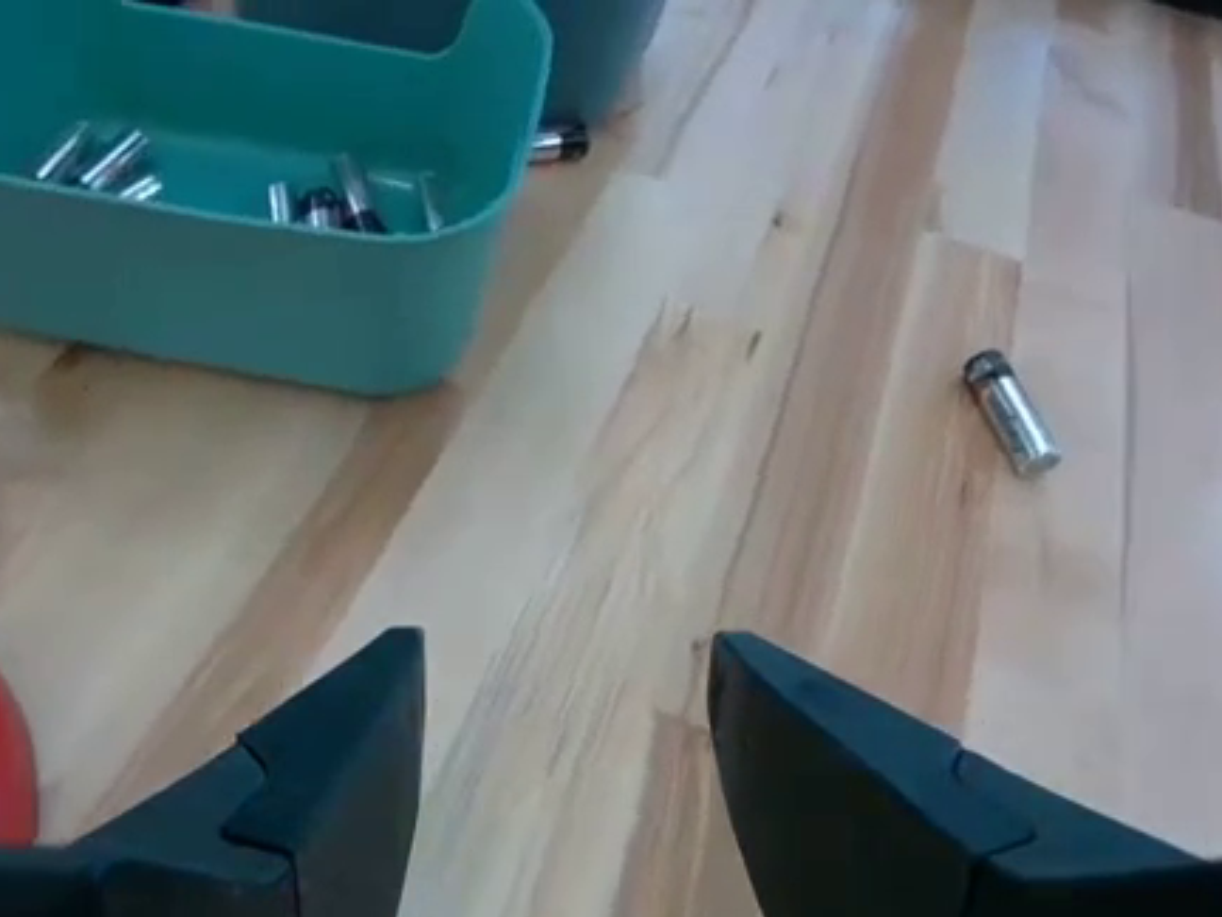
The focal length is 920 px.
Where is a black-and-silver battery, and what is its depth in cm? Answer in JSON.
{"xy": [988, 377], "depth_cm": 32.9}
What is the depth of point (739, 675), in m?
0.093
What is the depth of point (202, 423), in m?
0.297
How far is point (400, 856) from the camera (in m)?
0.091
